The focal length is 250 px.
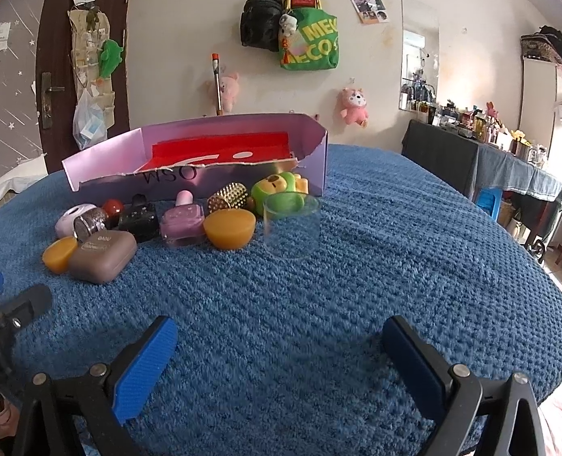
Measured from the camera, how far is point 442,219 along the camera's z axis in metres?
0.217

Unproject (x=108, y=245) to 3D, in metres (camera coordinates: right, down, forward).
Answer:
(-0.121, 0.010, 0.145)

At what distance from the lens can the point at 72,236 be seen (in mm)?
173

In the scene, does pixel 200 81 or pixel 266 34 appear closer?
pixel 266 34

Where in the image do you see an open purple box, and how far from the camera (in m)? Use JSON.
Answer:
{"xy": [108, 159], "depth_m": 0.313}

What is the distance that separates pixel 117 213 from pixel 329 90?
1450 mm

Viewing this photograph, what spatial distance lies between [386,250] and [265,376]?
12.3 cm

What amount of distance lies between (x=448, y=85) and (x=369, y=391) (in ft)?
6.531

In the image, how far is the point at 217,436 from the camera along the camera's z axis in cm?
6.6

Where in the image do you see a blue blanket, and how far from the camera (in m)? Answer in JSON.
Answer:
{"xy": [319, 290], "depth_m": 0.137}

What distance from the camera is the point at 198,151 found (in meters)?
0.417

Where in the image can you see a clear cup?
(291, 224)

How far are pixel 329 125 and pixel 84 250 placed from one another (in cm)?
150.4

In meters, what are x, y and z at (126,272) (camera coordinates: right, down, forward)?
(-0.108, 0.029, 0.147)

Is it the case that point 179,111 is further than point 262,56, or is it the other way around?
point 179,111

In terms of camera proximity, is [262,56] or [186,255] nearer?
[186,255]

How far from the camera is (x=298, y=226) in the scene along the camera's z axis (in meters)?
0.157

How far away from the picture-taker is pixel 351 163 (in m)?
0.375

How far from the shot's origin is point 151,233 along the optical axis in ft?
0.596

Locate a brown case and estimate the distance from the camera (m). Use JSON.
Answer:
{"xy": [102, 257], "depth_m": 0.134}

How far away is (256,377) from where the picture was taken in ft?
0.296
